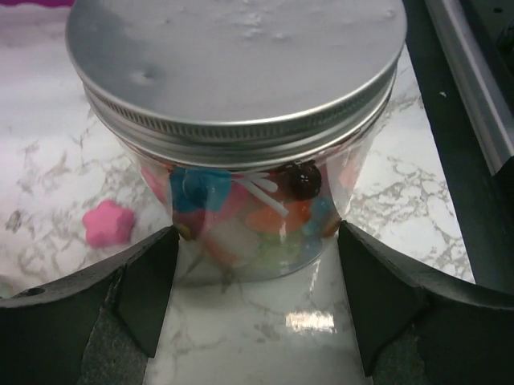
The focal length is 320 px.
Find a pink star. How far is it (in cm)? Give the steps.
Pixel: (109, 222)
Edge pixels: (105, 200), (112, 245)
Span in the image = √((112 − 105)² + (245 − 200)²) = 46 px
Physical span ≈ 2.2 cm
Distance from the camera = focal length × physical span ÷ span in the image = 320 × 2.2 ÷ 46 = 15.3 cm
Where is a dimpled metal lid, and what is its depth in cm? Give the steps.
Pixel: (211, 83)
Edge pixels: (84, 83), (392, 83)
Span in the image = 392 − 84 = 308 px
Physical span ≈ 6.6 cm
Distance from the camera = focal length × physical span ÷ span in the image = 320 × 6.6 ÷ 308 = 6.9 cm
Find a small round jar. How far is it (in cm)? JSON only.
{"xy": [243, 106], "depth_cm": 6.0}
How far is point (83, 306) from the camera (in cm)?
7.0
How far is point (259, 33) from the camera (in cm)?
7.1
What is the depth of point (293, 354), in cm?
12.8
